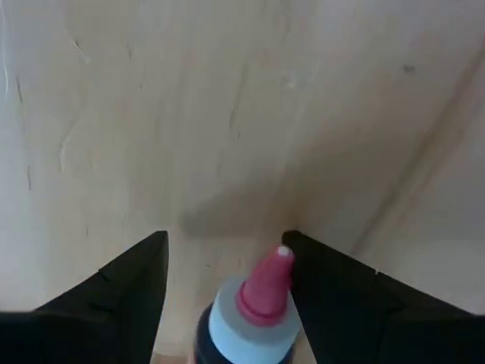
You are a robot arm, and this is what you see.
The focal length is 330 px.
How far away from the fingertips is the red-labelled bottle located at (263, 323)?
About 2.7cm.

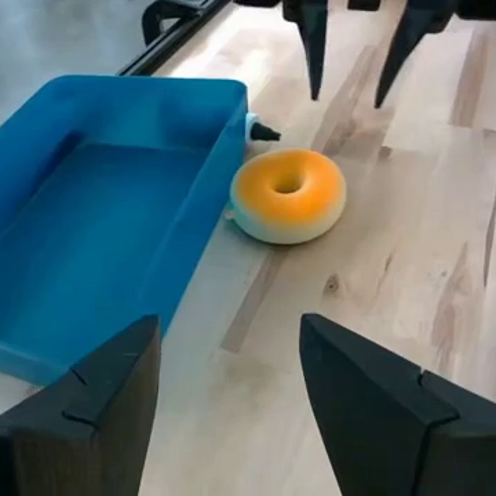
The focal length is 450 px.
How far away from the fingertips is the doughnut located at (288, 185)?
About 22.9cm.

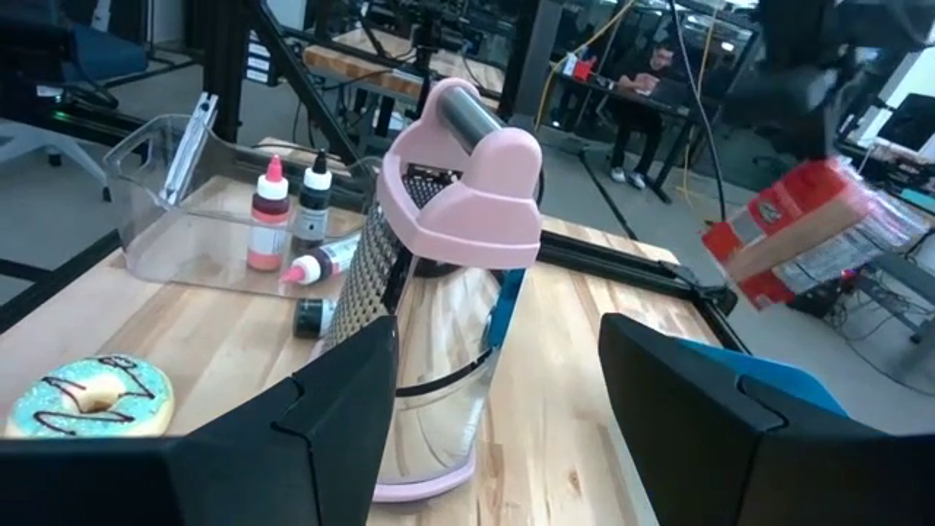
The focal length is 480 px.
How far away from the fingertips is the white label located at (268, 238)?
About 36.9cm.

